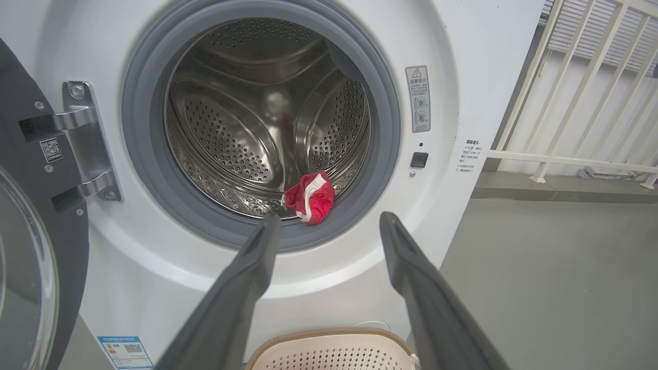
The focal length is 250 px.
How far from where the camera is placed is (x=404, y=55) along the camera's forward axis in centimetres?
28.4

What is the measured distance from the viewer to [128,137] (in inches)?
10.70

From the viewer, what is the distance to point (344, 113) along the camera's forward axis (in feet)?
2.00

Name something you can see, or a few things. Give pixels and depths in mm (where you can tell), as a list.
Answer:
- drum (247, 129): 615 mm
- washing machine door (25, 267)

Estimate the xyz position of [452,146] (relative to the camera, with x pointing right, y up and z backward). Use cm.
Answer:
(16.4, 4.6, -33.1)

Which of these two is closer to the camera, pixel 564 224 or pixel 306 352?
pixel 306 352

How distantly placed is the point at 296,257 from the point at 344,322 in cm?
17.2

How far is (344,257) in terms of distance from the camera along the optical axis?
407mm

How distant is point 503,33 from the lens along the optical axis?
0.27m

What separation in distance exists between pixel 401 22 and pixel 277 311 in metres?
0.45

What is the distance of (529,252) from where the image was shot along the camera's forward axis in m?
0.96

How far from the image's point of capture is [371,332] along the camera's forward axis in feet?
1.44

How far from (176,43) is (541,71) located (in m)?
1.79

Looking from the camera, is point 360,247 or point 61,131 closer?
point 61,131

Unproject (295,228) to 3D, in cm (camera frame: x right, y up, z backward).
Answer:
(-5.4, -7.7, -39.8)

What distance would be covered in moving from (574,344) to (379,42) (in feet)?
2.92

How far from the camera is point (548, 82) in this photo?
1.33 metres

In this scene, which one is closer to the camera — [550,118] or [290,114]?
[290,114]
